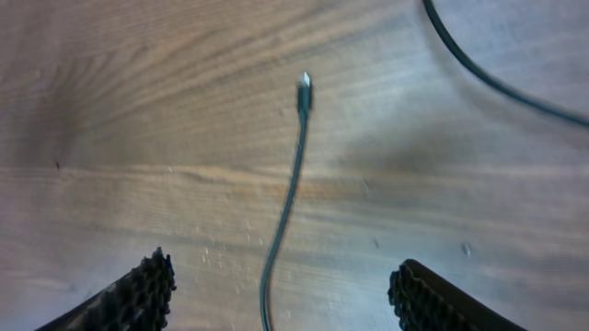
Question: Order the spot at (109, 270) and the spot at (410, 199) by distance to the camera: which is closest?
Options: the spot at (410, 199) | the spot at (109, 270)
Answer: the spot at (410, 199)

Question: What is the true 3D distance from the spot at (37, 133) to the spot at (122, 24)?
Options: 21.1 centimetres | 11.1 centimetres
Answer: 21.1 centimetres

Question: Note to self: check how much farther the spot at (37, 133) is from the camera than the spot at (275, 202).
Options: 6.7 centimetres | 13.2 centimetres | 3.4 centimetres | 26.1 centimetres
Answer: 13.2 centimetres

